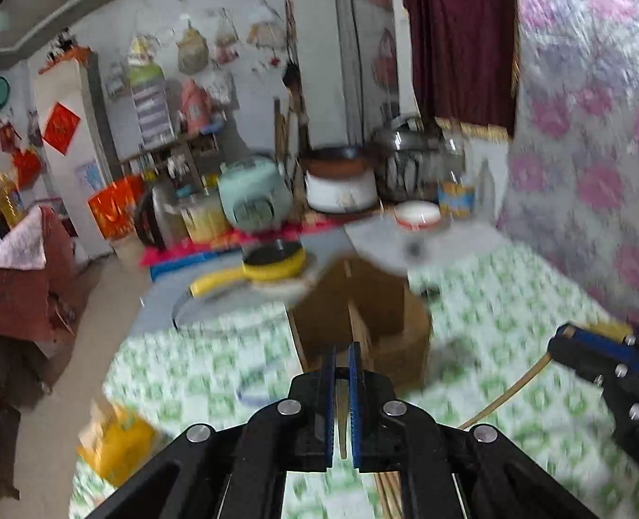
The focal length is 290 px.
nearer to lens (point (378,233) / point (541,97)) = point (541,97)
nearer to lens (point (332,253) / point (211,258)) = point (332,253)
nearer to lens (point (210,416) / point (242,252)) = point (210,416)
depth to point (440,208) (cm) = 78.1
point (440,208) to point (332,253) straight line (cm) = 34.3
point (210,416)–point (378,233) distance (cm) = 61.1
